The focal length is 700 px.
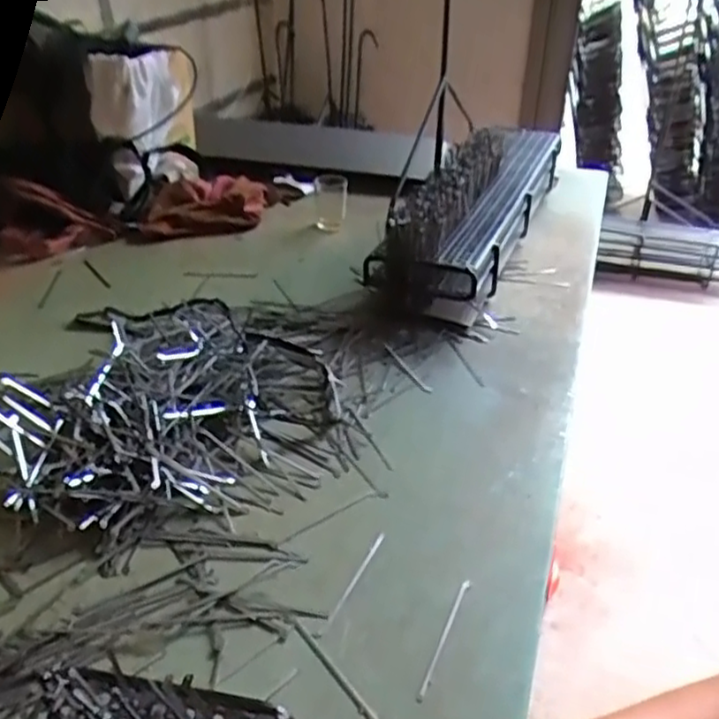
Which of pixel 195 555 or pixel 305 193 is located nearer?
pixel 195 555

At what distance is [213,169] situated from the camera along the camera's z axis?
1.349 meters

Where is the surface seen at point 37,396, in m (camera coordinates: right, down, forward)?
(-0.319, 0.036, 0.698)

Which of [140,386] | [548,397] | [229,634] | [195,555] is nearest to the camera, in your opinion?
[229,634]

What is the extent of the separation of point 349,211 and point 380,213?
57 mm

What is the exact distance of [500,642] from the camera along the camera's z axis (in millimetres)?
537

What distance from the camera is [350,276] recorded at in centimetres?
106.4

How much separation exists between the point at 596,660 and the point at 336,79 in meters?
1.582

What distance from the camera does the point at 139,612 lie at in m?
0.544

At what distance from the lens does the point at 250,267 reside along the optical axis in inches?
45.47

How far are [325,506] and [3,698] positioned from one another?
284 millimetres

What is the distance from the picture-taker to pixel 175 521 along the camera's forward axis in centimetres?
62.7

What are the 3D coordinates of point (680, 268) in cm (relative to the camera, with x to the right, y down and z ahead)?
(112.5, -32.0, 246.8)

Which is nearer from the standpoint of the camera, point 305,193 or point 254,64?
point 305,193

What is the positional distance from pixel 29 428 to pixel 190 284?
42.0 centimetres

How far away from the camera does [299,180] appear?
4.557 feet

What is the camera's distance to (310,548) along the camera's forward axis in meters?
0.600

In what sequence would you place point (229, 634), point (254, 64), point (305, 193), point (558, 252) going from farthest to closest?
point (254, 64) → point (305, 193) → point (558, 252) → point (229, 634)

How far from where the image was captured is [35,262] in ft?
3.491

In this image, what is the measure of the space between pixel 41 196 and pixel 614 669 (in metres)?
1.266

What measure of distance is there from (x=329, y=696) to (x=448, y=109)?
94.9cm

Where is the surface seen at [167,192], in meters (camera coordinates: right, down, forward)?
(-0.334, -0.291, 1.223)

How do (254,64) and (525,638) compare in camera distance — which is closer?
(525,638)
